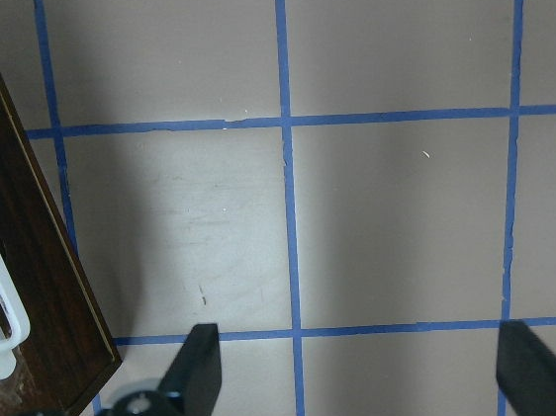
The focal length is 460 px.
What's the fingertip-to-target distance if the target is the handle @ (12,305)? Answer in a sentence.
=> The gap from the gripper tips to the handle @ (12,305) is around 0.303 metres.
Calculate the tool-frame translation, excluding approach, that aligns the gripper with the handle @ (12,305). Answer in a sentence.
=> The in-plane displacement from the gripper axis to the handle @ (12,305) amounts to 0.246 metres to the left and 0.061 metres down.
